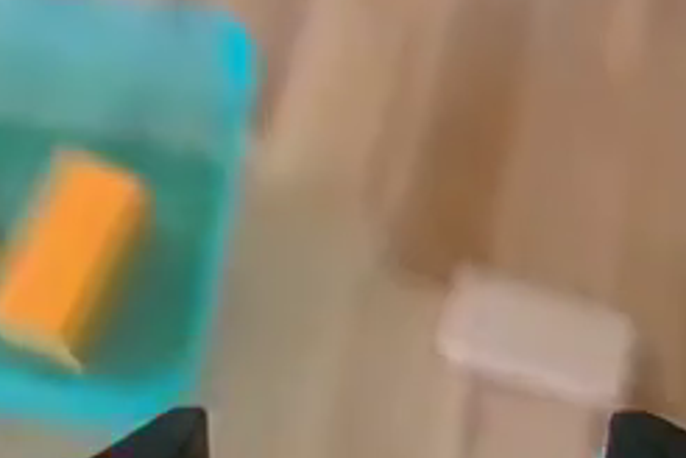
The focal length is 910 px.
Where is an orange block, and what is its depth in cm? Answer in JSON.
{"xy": [51, 289], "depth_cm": 28.0}
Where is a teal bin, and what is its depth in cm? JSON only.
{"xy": [20, 71], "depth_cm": 32.1}
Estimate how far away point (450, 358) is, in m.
0.31
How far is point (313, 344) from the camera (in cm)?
31.1
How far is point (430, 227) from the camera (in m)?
0.33
